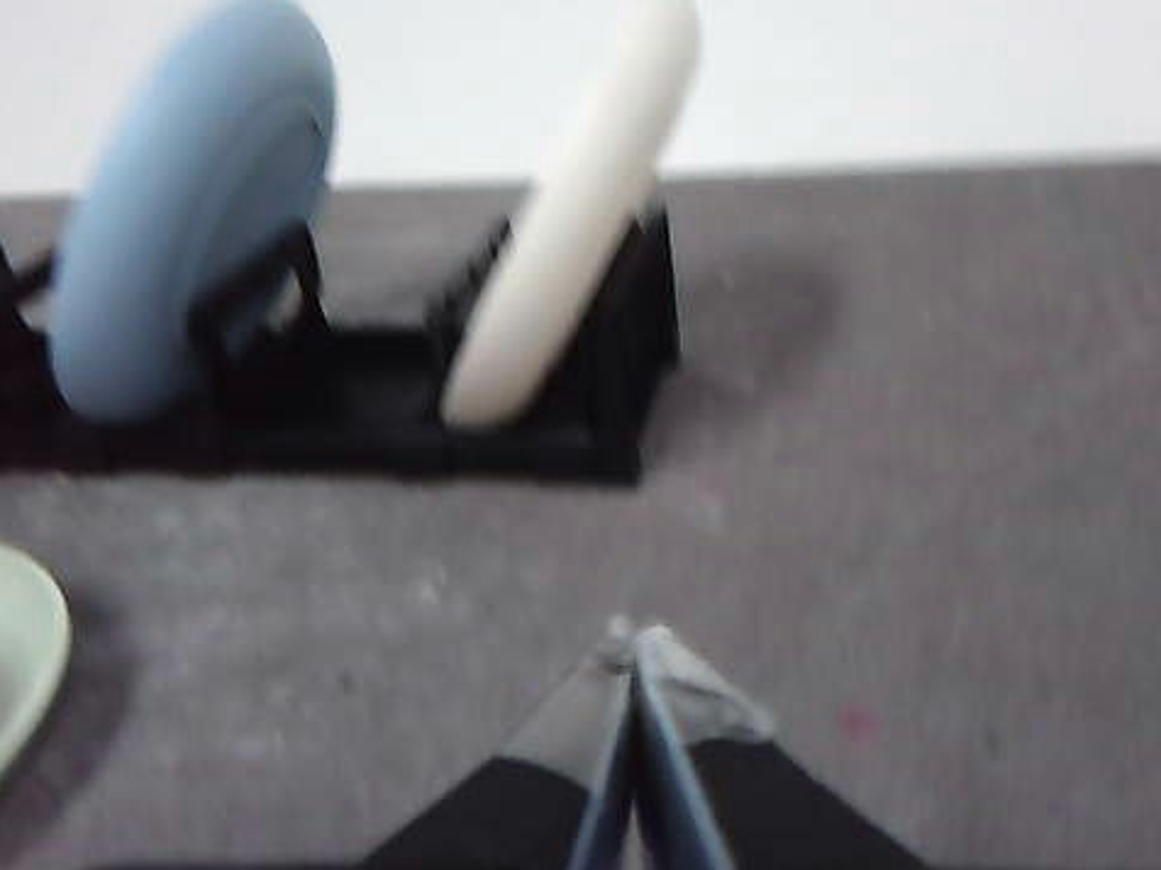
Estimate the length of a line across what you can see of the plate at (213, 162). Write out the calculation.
Physical size ≈ 17.4 cm
Edges: (65, 395), (312, 24)
Apparent size = √((312 - 65)² + (395 - 24)²) = 446 px
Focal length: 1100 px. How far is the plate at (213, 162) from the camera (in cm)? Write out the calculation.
Depth = focal length · physical size / apparent size = 1100 · 17.4 / 446 = 42.9 cm
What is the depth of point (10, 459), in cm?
49.0
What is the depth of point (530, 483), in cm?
44.7
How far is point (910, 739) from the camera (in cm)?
31.1
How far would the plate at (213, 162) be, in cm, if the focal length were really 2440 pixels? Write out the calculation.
Depth = focal length · physical size / apparent size = 2440 · 17.4 / 446 = 95.2 cm
